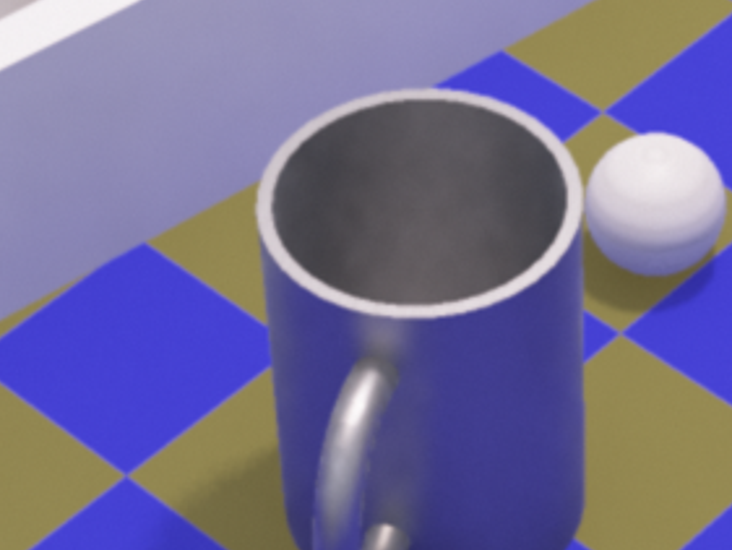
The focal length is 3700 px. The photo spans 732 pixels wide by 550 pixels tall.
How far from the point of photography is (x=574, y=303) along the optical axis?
2.564 feet

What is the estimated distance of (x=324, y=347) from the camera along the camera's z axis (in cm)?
76.9

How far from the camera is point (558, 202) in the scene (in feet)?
2.60

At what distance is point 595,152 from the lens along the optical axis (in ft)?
3.02

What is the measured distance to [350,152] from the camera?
804 mm

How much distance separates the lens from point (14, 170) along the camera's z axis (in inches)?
33.94

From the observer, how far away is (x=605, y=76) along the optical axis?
93.9 cm

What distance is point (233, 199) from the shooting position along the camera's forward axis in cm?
91.4
